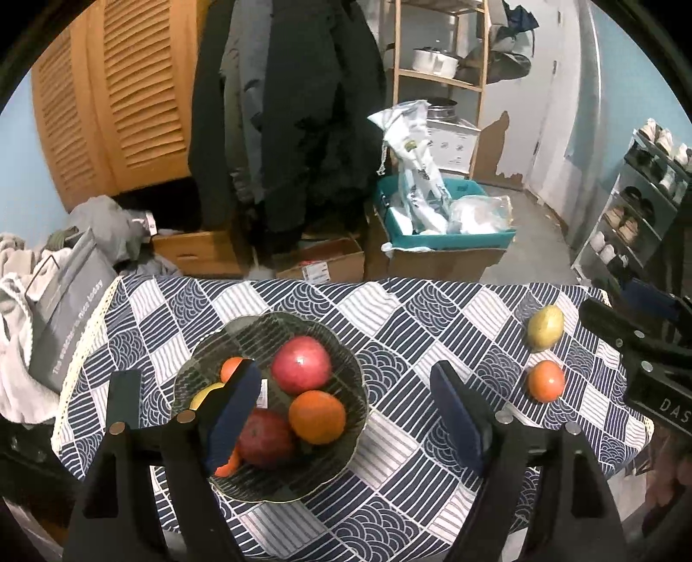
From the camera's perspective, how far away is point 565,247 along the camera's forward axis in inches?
46.56

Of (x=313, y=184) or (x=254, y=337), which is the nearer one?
(x=254, y=337)

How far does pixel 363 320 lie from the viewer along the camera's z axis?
1.252 feet

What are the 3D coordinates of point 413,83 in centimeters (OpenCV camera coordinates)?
(26.7, -80.0, 76.3)

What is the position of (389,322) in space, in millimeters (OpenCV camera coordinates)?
(64, 44, 368)

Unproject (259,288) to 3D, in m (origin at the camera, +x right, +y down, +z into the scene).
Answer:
(-0.136, -0.004, 0.413)

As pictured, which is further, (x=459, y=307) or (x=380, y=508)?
(x=459, y=307)

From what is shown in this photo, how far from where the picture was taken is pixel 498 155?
4.691 feet

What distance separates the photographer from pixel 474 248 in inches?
23.73

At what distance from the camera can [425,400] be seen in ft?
0.988

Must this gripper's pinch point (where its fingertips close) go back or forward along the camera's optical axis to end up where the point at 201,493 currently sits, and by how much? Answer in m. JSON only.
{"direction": "back", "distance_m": 0.088}

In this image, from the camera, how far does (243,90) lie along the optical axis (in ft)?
1.300

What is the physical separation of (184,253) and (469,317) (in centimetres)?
88.6

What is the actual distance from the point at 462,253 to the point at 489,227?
0.383ft

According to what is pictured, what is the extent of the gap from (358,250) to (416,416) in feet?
1.953

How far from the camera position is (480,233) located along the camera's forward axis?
57.6 cm

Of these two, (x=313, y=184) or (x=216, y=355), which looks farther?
(x=313, y=184)

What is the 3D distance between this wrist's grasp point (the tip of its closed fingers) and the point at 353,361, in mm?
175

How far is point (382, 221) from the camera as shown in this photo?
2.094 ft

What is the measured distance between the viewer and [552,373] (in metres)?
0.282

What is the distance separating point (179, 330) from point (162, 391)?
0.108 m

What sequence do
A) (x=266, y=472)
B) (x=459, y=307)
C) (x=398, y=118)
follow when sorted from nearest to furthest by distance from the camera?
(x=266, y=472) → (x=459, y=307) → (x=398, y=118)

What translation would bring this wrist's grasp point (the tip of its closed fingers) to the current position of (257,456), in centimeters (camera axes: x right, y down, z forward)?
(-9.0, 13.7, 9.6)

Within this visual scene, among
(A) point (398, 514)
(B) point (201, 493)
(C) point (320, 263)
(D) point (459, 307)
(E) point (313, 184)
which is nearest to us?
(B) point (201, 493)

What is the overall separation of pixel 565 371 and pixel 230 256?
954mm

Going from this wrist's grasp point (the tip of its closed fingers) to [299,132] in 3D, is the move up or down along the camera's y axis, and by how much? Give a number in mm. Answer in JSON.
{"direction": "up", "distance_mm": 352}

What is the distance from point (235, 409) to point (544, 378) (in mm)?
388
